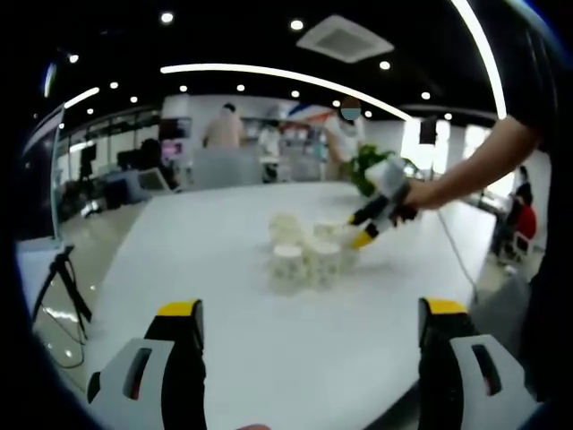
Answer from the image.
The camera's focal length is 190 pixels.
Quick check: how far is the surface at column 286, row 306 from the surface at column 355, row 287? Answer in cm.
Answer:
15.3 centimetres.
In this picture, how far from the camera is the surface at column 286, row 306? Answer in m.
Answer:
0.314 metres.
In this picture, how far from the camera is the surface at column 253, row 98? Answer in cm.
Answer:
424.9 centimetres.
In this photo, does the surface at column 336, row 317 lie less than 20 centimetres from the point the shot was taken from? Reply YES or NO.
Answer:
NO.
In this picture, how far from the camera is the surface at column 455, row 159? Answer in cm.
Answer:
365.9 centimetres.
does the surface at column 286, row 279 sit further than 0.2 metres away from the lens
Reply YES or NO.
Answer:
YES.
